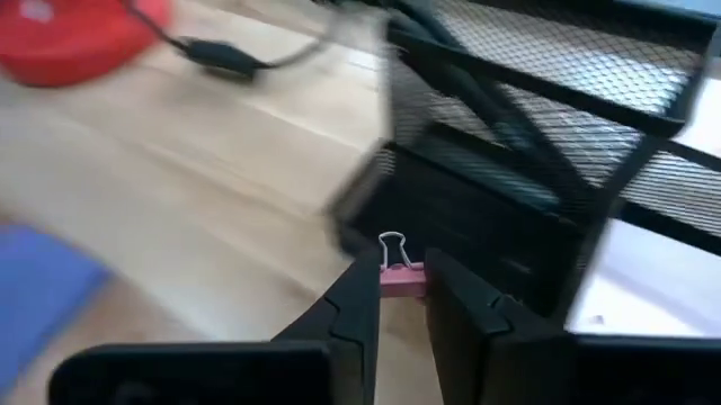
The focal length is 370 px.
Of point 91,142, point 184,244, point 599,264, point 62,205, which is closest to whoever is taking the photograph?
point 599,264

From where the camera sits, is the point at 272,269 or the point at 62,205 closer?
the point at 272,269

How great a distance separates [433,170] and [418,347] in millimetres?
89

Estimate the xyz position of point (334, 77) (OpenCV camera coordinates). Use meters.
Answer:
(-0.026, -0.097, 0.279)

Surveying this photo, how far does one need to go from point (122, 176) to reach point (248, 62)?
11.7 centimetres

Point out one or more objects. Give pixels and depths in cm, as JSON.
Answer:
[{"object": "pink binder clip", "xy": [401, 275], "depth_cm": 10.4}]

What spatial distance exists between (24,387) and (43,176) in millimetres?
142

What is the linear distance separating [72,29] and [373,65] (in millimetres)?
251

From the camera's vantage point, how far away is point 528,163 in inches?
6.09

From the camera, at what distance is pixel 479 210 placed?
18.8cm

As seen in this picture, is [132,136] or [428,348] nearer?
[428,348]

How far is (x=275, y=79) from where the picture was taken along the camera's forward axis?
28.3 centimetres

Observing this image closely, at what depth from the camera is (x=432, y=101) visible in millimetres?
163

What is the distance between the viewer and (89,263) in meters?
0.200

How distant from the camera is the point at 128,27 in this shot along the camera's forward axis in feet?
0.988

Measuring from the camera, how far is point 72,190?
0.237 m

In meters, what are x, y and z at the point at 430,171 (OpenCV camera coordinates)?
(0.033, -0.017, 0.194)

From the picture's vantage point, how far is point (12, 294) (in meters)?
0.195
